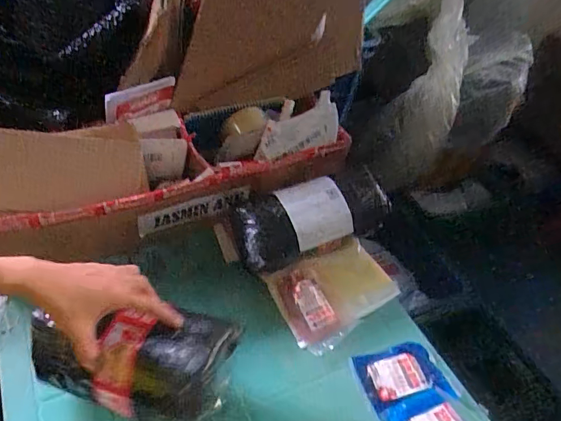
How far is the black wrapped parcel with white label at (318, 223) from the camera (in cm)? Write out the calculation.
Edges: (238, 246), (380, 185)
Physical span ~ 24.9 cm
Apparent span = sqrt((380 - 238)**2 + (246 - 185)**2) = 155 px
Focal length ~ 430 px
Depth = focal length * physical span / apparent span = 430 * 24.9 / 155 = 69.1 cm
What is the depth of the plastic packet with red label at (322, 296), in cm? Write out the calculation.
Edges: (284, 319), (382, 268)
Physical span ~ 17.8 cm
Apparent span = sqrt((382 - 284)**2 + (319 - 268)**2) = 110 px
Depth = focal length * physical span / apparent span = 430 * 17.8 / 110 = 69.6 cm
